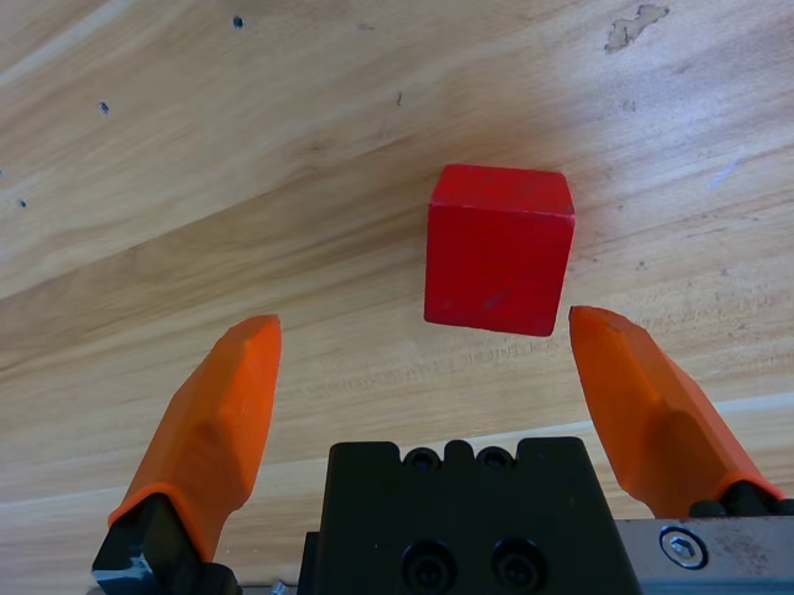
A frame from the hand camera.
> From this photo, how wide is the red cube?
about 39 millimetres
